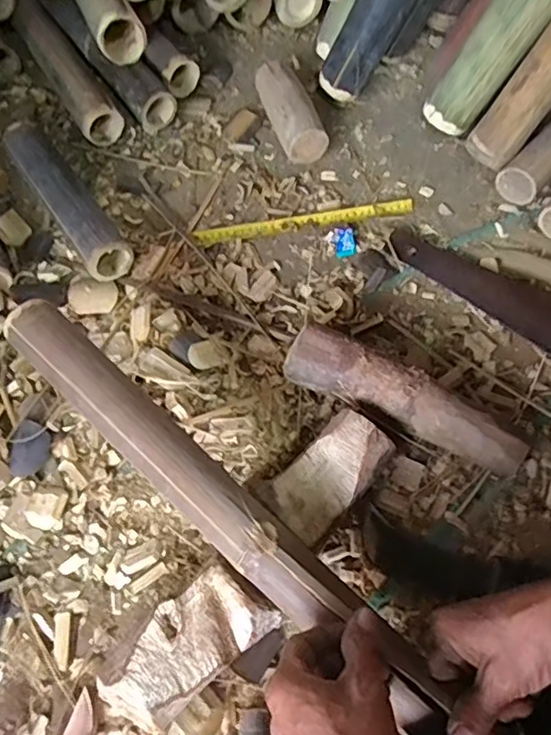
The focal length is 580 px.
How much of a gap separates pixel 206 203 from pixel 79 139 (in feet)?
0.688

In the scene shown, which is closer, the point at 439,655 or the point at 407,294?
the point at 439,655

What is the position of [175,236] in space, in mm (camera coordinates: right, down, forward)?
(-128, -167, 733)

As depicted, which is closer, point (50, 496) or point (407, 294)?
point (50, 496)

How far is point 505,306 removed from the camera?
683 millimetres

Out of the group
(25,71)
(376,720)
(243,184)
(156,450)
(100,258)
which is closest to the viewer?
(376,720)

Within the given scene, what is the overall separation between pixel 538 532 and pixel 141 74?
0.737 meters

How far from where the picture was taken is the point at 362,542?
0.566 meters

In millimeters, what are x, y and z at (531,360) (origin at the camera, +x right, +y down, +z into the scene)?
(290, -8, 661)

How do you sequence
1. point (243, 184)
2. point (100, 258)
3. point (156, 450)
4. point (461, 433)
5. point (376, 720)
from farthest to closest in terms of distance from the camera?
point (243, 184) > point (100, 258) > point (461, 433) > point (156, 450) > point (376, 720)

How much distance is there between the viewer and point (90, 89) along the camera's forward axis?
30.58 inches

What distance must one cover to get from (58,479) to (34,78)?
0.616 m

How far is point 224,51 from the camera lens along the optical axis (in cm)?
89.7

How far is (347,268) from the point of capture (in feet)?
2.364

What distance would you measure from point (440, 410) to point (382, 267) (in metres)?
0.219

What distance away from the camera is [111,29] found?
27.67 inches

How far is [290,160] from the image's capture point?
78.4 cm

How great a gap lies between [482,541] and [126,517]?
35.3 centimetres

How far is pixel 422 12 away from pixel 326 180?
0.924ft

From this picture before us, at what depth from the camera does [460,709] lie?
1.324 ft

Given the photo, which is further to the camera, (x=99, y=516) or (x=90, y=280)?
(x=90, y=280)

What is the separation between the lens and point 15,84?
0.857 meters

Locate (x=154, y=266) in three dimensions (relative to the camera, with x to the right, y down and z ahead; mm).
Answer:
(-150, -125, 714)
